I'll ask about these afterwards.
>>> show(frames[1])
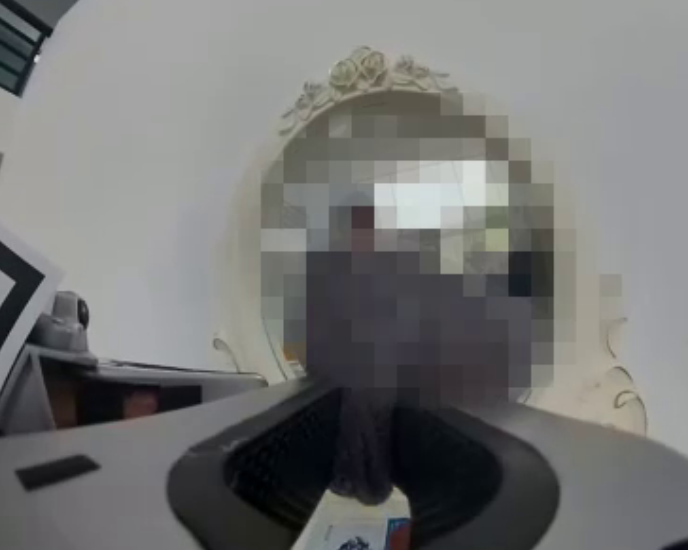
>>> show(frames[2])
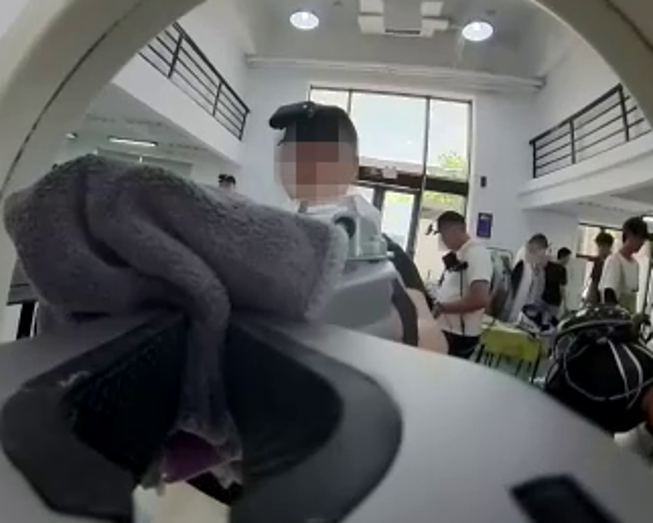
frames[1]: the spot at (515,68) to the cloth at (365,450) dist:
535 mm
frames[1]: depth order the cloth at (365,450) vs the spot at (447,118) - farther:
The spot at (447,118)
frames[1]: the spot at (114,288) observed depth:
554 mm
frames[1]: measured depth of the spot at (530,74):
336 mm
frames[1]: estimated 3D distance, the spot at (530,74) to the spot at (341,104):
321 mm
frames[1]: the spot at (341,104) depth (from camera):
429 mm
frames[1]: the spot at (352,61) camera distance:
398 mm
